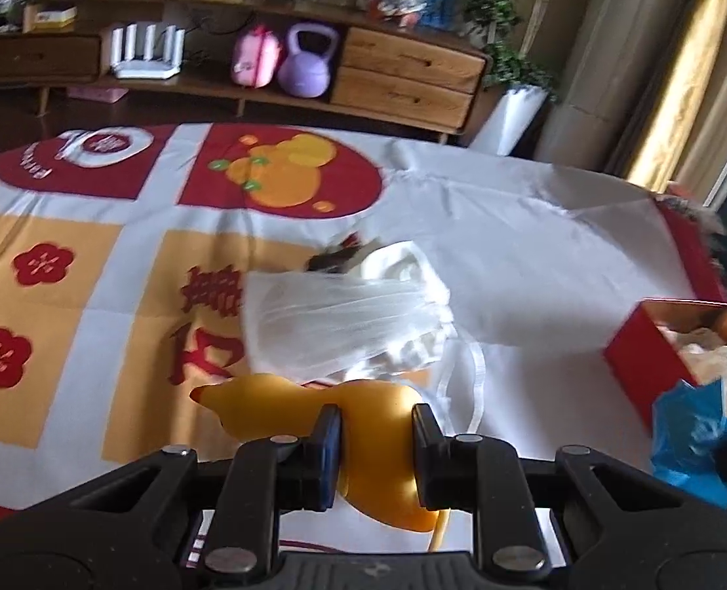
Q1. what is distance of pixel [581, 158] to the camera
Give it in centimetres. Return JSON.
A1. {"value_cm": 170.6}

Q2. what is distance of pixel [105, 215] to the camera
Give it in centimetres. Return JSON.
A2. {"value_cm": 37.3}

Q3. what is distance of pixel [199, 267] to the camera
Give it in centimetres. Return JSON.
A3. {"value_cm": 35.4}

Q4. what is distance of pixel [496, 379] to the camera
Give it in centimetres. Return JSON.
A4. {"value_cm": 33.6}

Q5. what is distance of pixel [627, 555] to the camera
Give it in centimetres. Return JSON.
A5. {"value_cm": 5.3}

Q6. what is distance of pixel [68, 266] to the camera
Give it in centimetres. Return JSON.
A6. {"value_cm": 32.0}

